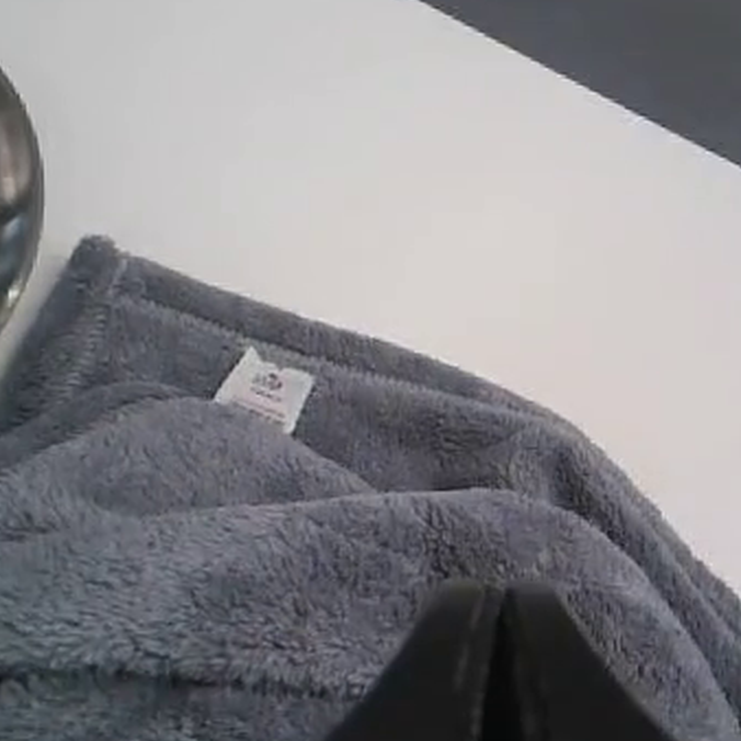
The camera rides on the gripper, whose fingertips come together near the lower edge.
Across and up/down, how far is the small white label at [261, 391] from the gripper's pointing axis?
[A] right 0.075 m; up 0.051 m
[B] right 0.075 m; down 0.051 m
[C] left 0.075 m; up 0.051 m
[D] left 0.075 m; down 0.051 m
D
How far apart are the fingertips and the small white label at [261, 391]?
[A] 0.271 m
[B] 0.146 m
A
